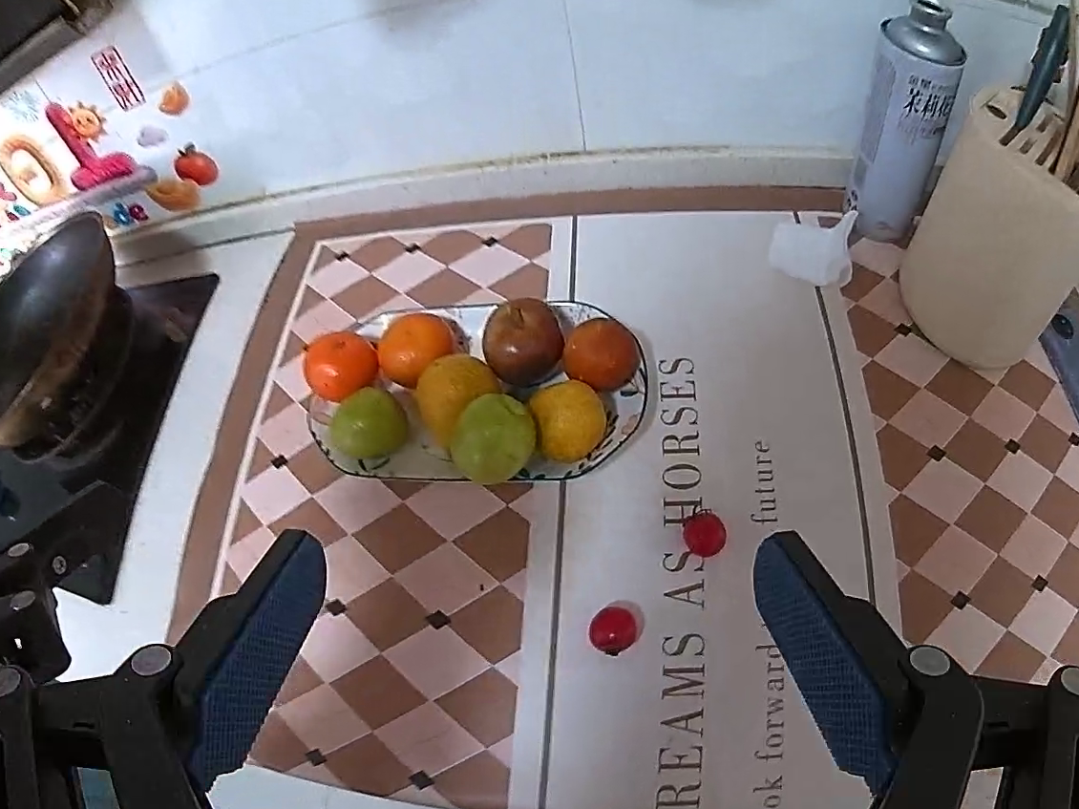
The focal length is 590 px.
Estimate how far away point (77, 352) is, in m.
0.44
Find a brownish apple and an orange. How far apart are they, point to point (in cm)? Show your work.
Brownish apple: pixel (522, 336), depth ≈ 43.5 cm
Orange: pixel (337, 362), depth ≈ 45.1 cm
Difference across the image ≈ 14.9 cm
Depth difference = 45.1 - 43.5 = 1.6 cm
Total distance = sqrt(difference across the image^2 + depth difference^2) = sqrt(14.9^2 + 1.6^2) = 15.0 cm
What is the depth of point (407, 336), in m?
0.46
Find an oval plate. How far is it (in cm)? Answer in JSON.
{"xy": [416, 461], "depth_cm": 45.3}
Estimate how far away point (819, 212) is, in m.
0.54
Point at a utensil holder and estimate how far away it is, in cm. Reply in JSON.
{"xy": [1000, 245], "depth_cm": 32.7}
